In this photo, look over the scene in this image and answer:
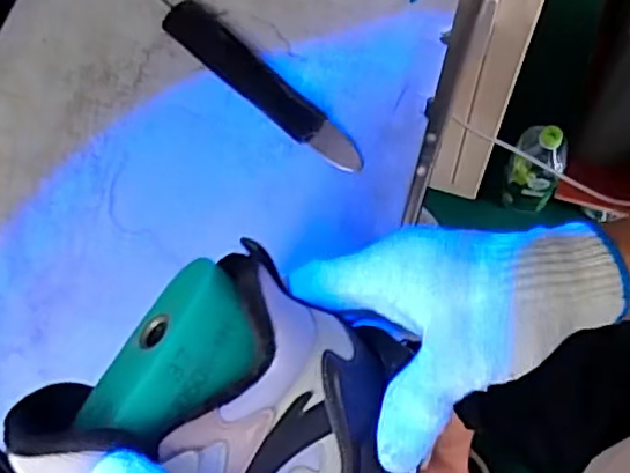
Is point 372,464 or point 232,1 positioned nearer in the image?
point 372,464

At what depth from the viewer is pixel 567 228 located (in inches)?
13.70

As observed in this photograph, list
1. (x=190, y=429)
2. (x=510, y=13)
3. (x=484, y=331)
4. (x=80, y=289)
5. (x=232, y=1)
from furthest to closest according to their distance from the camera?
(x=510, y=13), (x=232, y=1), (x=80, y=289), (x=484, y=331), (x=190, y=429)

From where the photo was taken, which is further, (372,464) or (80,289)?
(80,289)

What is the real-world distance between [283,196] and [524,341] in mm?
187

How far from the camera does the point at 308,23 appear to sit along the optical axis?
0.49m

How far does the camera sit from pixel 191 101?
0.48 metres

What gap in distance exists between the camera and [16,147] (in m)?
0.47

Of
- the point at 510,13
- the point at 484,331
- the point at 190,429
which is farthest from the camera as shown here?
the point at 510,13

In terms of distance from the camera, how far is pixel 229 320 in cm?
30.6

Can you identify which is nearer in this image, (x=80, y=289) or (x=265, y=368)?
(x=265, y=368)

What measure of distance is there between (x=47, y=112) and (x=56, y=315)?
0.450 ft

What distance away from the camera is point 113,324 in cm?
42.6

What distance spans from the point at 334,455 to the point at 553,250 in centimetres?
13.9

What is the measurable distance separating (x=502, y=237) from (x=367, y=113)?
153 millimetres

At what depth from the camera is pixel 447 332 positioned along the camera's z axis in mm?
323

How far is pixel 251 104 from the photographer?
473 millimetres

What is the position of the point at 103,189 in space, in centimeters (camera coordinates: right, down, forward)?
(-13.2, -3.0, 45.9)

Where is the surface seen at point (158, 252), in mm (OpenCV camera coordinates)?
(-94, 10, 441)

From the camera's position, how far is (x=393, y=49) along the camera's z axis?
1.584ft

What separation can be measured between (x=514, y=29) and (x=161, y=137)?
1.304ft

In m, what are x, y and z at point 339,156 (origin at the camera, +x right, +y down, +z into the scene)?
(0.016, -0.051, 0.453)

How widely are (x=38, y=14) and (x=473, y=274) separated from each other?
353 mm
